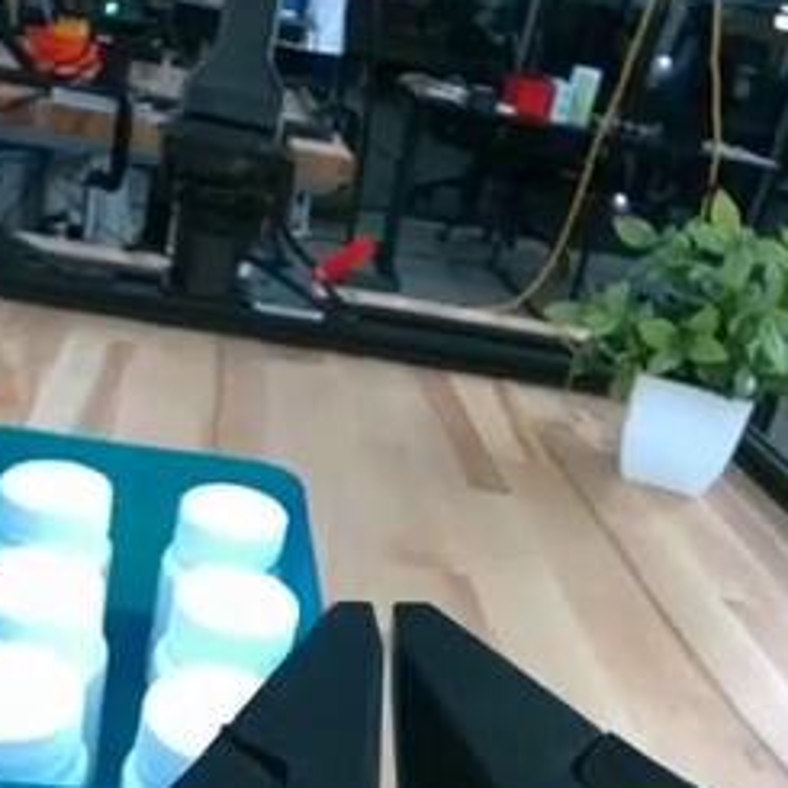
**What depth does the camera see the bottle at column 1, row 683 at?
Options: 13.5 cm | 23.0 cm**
23.0 cm

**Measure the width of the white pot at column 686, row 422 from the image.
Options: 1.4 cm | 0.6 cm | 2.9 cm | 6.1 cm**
6.1 cm

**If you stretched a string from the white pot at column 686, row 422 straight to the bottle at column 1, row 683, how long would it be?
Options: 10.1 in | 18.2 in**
18.2 in

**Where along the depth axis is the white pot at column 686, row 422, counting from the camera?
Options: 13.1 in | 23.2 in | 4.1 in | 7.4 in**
23.2 in

